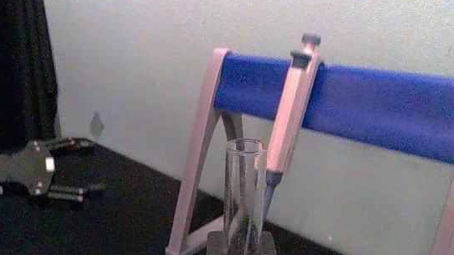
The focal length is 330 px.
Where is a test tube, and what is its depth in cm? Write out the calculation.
Pixel: (244, 204)
Opposite edges: (224, 222), (262, 224)
Size in the image = √((262 − 224)² + (224 − 222)²) = 38 px
Actual size ≈ 1.6 cm
Depth = focal length × actual size / size in the image = 330 × 1.6 / 38 = 13.9 cm
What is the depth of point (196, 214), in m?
0.56
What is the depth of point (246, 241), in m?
0.14
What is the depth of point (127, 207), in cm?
56.0
